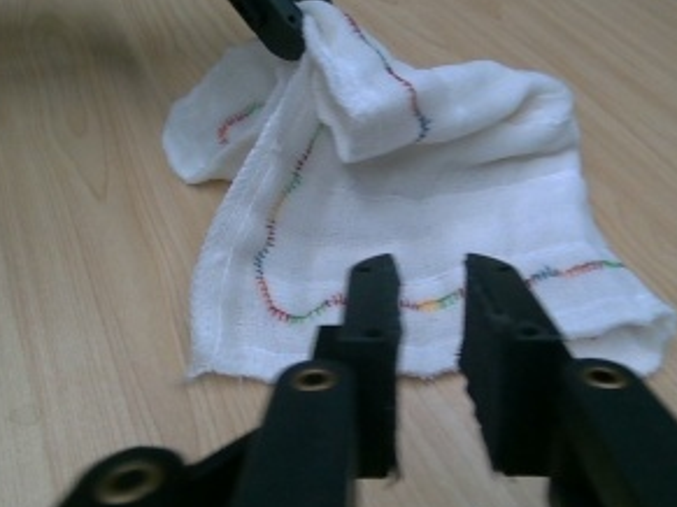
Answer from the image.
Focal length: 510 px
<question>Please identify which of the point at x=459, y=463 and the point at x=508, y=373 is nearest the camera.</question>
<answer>the point at x=508, y=373</answer>
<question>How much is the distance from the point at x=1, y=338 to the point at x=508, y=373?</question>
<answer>7.8 in</answer>
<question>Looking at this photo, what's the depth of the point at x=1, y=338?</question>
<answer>7.9 in</answer>
